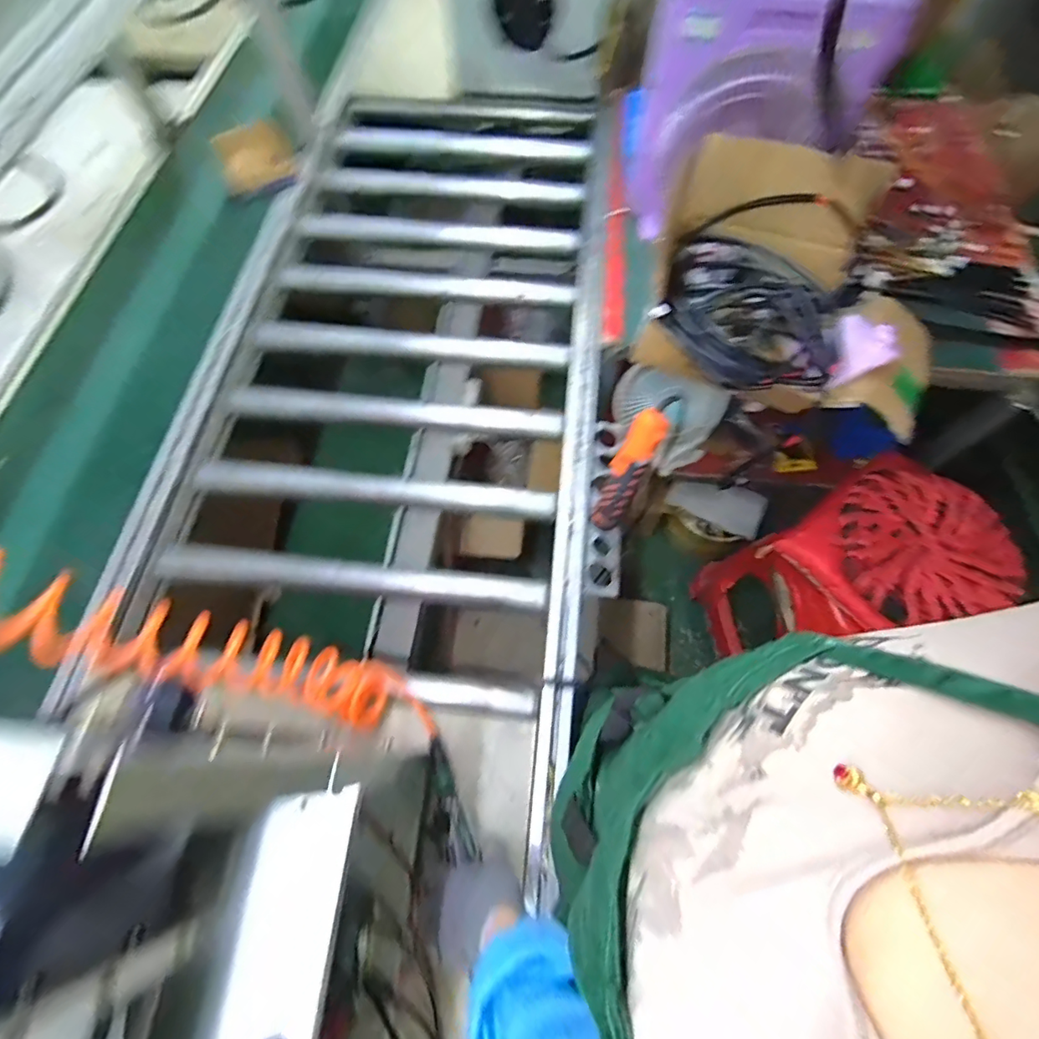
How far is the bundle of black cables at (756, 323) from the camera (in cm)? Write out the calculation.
Endpoints: (650, 314), (838, 314)
Physical size: about 28.3 cm
Size in the image = 838 - 650 = 188 px
Focal length: about 500 px
Distance from the camera = focal length * physical size / size in the image = 500 * 28.3 / 188 = 75.3 cm
